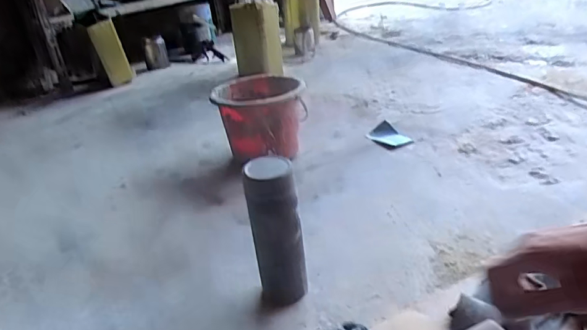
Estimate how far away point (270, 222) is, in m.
0.621
